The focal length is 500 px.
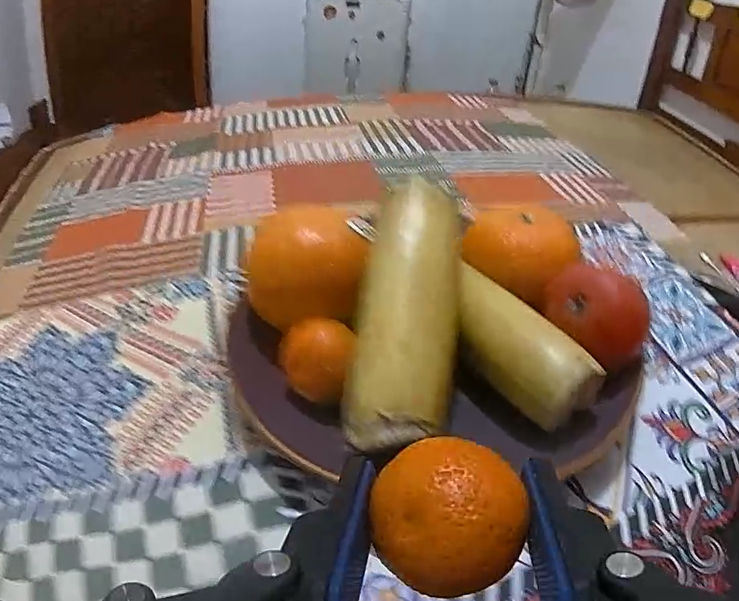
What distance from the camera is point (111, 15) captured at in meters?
1.998

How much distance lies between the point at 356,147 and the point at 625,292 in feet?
2.736

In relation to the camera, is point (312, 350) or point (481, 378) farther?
point (481, 378)

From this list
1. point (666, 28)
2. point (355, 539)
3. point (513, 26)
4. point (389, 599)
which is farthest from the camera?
point (513, 26)

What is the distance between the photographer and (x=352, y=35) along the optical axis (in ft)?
5.126

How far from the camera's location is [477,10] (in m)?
1.902

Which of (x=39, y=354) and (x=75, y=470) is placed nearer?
(x=75, y=470)

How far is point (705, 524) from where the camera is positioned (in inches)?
6.15

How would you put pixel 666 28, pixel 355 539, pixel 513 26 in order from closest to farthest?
pixel 355 539 → pixel 666 28 → pixel 513 26

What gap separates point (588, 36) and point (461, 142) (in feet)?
4.247

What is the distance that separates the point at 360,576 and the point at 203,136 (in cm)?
108.7

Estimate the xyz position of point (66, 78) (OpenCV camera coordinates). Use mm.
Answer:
(-1689, -1216, 2122)

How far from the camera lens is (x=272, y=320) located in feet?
0.704

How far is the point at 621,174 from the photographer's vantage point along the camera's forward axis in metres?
0.956

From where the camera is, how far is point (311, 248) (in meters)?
0.205

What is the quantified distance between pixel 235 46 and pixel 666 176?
5.545 feet

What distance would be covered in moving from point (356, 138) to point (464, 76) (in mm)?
1379

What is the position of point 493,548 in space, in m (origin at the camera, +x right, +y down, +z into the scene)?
(0.024, 0.051, 0.090)

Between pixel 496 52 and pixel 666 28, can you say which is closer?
pixel 666 28

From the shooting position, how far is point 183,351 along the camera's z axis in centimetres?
24.8

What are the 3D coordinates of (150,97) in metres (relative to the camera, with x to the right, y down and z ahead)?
(-1.218, -1.098, 2.339)

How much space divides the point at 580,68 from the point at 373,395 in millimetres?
2174

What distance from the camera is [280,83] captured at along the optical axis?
6.441 feet
